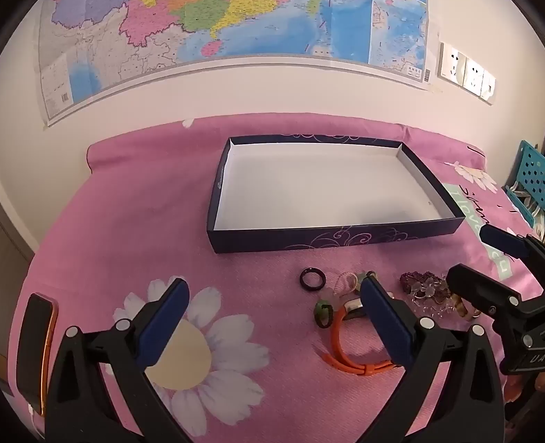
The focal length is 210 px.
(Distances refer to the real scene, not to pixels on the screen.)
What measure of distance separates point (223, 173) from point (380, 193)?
20.3 centimetres

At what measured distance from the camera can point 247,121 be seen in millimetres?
348

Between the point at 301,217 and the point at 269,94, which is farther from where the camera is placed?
the point at 269,94

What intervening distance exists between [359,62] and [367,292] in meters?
0.384

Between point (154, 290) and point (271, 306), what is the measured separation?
0.105 metres

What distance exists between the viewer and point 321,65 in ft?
0.952

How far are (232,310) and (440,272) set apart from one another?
211mm

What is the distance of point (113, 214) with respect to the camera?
23.1 cm

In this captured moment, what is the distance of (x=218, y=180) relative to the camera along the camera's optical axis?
227mm

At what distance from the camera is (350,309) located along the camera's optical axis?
133 millimetres

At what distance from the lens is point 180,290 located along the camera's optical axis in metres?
0.097

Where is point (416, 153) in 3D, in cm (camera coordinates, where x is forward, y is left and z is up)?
(37.2, -31.5, 14.9)

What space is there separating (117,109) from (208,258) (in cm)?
39.5

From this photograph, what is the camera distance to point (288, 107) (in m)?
0.348

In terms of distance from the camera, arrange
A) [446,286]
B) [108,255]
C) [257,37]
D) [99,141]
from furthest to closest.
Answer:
[99,141] > [257,37] > [108,255] > [446,286]

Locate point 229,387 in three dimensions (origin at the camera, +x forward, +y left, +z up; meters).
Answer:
(0.112, 0.029, -0.114)

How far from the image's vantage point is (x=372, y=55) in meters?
0.265

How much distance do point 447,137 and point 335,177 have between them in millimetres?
391

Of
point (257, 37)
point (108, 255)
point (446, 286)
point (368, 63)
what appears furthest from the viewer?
point (368, 63)

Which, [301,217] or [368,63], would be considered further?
[368,63]

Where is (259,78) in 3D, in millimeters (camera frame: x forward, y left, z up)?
(308, 23, 248)

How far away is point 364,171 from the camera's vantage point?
0.286m
